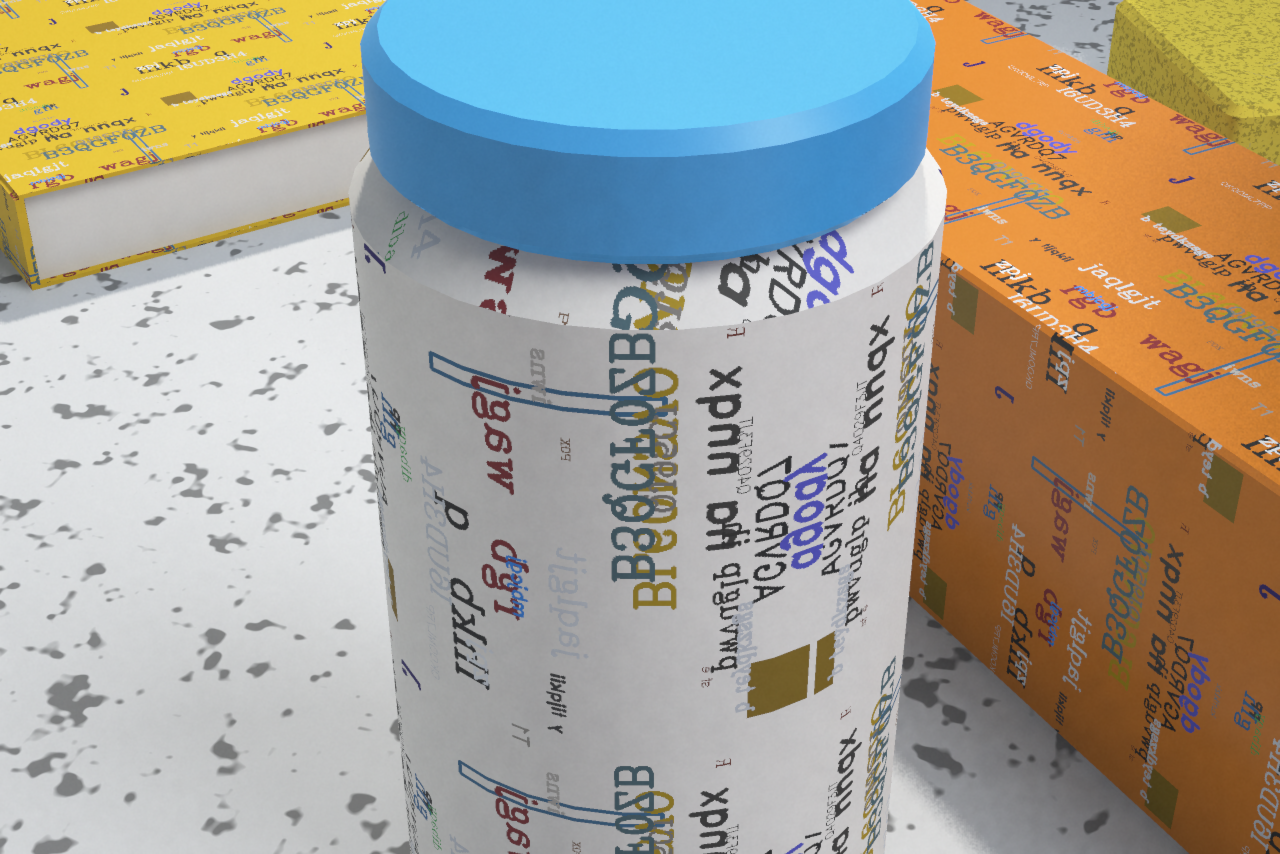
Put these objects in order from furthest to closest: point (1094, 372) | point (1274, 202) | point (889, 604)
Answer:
point (1274, 202) → point (1094, 372) → point (889, 604)

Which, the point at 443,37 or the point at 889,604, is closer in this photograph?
the point at 443,37

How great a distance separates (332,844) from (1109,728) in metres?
0.118

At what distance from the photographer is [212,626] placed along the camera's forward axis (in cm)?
33.2

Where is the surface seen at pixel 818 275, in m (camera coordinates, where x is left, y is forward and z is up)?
(-0.019, 0.203, 0.016)

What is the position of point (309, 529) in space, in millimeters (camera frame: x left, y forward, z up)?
(60, 355, -19)

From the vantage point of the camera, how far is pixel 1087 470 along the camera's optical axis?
282 millimetres

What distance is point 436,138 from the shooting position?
7.80 inches

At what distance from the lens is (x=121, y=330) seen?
415 millimetres

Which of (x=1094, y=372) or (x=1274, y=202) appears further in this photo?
(x=1274, y=202)

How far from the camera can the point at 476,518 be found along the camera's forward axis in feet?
0.715

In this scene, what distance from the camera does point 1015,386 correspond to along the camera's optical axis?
292mm

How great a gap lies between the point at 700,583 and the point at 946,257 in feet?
0.338

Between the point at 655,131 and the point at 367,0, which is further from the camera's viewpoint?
the point at 367,0

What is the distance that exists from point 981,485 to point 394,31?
13.6cm

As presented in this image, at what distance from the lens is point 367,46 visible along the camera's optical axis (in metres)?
0.212

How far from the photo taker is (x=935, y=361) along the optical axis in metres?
0.310

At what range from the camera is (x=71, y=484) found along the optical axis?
1.204ft

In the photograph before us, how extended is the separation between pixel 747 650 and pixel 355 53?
0.297 m

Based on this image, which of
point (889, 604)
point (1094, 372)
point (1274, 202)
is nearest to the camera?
point (889, 604)

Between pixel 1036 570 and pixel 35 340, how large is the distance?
0.223 metres

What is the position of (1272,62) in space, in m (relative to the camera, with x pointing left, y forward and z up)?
(-0.145, 0.445, 0.083)

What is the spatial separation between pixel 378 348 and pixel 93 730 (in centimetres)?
12.1
